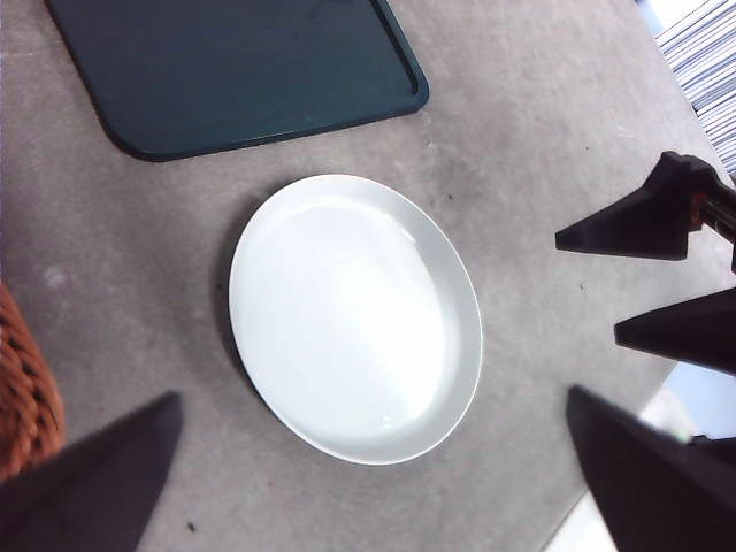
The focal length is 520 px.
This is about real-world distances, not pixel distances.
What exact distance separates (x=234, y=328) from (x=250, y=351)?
0.020 m

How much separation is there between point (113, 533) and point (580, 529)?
389mm

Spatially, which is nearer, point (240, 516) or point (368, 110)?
point (240, 516)

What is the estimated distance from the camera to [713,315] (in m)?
0.192

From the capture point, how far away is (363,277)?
13.90 inches

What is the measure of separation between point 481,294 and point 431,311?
0.061 meters

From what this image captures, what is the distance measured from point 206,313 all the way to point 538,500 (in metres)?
0.272

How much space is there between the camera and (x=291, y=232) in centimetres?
32.9

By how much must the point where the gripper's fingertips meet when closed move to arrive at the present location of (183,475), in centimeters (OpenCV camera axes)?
(-9.5, 6.8, 13.3)

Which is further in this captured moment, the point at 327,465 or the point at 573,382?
the point at 573,382

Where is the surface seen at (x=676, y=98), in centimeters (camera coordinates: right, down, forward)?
(46.1, -27.4, 80.6)

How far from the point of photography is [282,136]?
13.83 inches

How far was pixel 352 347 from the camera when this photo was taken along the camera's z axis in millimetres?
330

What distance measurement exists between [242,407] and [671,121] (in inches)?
29.58

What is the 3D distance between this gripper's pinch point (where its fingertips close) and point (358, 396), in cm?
20.3

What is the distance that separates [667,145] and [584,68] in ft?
0.583

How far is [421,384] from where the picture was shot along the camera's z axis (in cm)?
35.1

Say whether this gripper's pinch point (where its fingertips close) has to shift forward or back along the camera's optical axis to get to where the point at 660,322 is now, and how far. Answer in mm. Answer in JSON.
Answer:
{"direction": "forward", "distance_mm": 88}

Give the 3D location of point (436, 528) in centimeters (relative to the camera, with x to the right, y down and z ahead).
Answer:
(3.7, 15.7, 32.7)

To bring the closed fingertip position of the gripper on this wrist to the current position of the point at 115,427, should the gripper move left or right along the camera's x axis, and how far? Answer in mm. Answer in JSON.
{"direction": "left", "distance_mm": 52}

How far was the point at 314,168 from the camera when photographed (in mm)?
363

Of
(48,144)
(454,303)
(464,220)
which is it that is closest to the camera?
(48,144)

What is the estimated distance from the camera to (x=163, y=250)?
0.285m

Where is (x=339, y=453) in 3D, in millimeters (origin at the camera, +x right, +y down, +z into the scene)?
(-20, 98, 291)

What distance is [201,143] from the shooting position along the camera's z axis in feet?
1.027

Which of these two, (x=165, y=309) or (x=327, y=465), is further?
(x=327, y=465)

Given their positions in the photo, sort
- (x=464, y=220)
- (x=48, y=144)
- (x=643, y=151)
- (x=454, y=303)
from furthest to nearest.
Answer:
(x=643, y=151) > (x=464, y=220) > (x=454, y=303) > (x=48, y=144)
